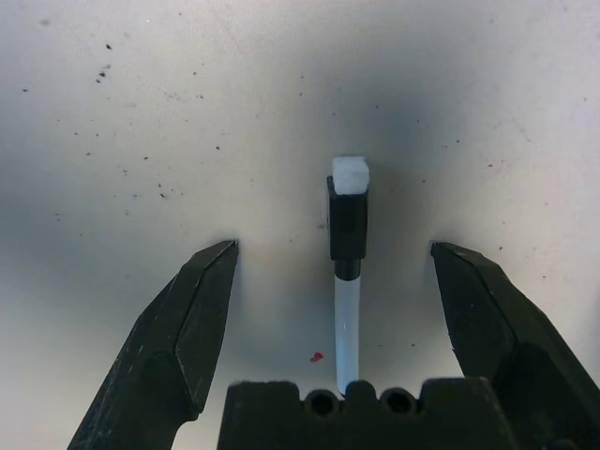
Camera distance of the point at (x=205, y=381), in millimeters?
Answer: 92 mm
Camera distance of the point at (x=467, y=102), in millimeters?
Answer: 93 mm
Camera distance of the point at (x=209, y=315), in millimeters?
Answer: 96 mm
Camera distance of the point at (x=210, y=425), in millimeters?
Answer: 164 mm
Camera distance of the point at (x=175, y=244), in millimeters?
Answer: 114 mm
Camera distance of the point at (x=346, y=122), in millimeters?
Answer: 95 mm
